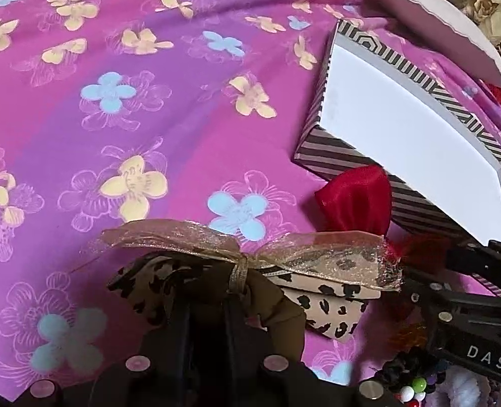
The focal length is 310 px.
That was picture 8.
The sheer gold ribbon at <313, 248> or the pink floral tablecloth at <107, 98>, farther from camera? the pink floral tablecloth
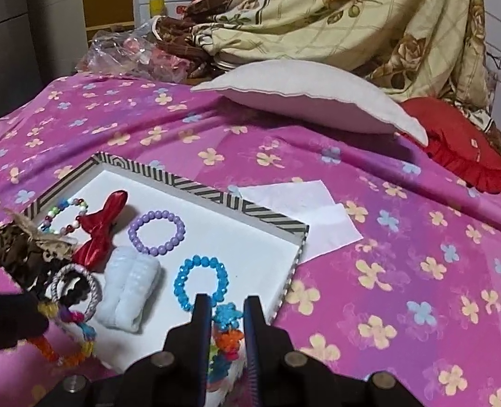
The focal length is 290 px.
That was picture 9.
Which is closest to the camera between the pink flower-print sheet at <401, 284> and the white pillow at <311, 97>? the pink flower-print sheet
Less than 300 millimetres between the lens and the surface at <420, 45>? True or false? false
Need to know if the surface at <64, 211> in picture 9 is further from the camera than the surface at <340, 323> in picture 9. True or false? true
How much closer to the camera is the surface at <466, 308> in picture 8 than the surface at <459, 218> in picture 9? 296 millimetres
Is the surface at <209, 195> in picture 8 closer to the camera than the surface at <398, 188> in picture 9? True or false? true
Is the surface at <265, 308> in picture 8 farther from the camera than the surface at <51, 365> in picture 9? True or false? false
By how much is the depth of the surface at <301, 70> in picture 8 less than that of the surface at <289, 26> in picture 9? 522 millimetres
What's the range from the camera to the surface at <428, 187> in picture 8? 264 millimetres
